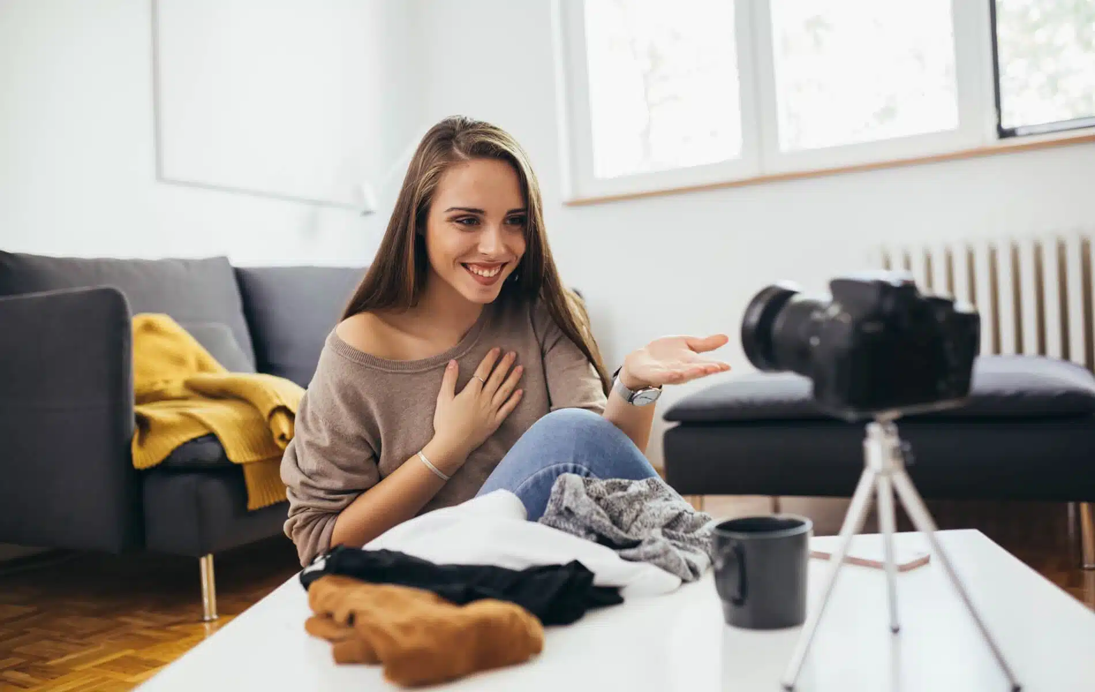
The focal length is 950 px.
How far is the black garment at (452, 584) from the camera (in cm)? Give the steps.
Edge pixels: (299, 578), (624, 598)
Actual size ≈ 24.7 cm
Size in pixels = √((624 − 299)² + (598 − 578)²) = 326 px
Distance from the camera = focal length × actual size / size in pixels = 950 × 24.7 / 326 = 72.0 cm
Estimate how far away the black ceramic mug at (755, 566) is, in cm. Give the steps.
Edge pixels: (761, 516), (761, 630)
Actual size ≈ 8.2 cm
Size in pixels = 630 − 516 = 114 px
Distance from the camera = focal length × actual size / size in pixels = 950 × 8.2 / 114 = 68.3 cm
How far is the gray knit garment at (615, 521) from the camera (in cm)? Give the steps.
Edge pixels: (551, 487), (711, 556)
Actual size ≈ 16.1 cm
Size in pixels = √((711 − 551)² + (556 − 487)²) = 174 px
Distance from the camera = focal length × actual size / size in pixels = 950 × 16.1 / 174 = 87.9 cm
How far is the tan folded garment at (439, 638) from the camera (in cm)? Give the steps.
Edge pixels: (307, 618), (539, 654)
Actual size ≈ 15.4 cm
Size in pixels = √((539 − 307)² + (654 − 618)²) = 235 px
Distance from the camera = focal length × actual size / size in pixels = 950 × 15.4 / 235 = 62.3 cm
